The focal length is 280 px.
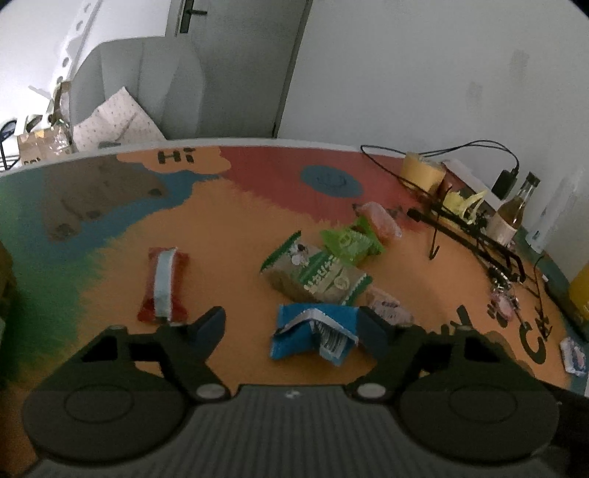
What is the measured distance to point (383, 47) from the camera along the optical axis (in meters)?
0.893

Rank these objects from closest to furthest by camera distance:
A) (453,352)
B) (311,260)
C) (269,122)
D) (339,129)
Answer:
(453,352) → (311,260) → (339,129) → (269,122)

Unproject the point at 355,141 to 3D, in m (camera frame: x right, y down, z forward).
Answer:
(0.299, -0.489, 1.182)

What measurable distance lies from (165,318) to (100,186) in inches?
8.06

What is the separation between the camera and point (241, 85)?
1579 mm

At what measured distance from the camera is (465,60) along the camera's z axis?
1.939ft

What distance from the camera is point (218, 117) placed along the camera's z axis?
1684mm

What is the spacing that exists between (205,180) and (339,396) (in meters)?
0.301

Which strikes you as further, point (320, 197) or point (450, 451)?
point (320, 197)

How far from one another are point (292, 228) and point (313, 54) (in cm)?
159.5

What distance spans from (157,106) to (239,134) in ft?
3.764

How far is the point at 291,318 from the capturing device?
18.8cm

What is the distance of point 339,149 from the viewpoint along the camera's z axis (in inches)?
19.32

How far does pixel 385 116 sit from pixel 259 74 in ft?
3.409

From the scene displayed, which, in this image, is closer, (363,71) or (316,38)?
(363,71)

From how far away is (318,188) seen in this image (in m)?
0.356

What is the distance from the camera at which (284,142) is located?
0.453 meters

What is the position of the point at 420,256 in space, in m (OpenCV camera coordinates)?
(0.152, 0.012, 0.299)

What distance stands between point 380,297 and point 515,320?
23.1cm

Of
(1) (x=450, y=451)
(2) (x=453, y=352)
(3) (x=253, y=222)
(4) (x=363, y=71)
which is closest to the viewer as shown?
(1) (x=450, y=451)

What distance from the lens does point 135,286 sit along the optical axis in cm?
18.5

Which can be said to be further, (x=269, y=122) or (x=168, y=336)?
(x=269, y=122)

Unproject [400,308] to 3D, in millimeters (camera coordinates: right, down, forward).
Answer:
(86, 49, 200)
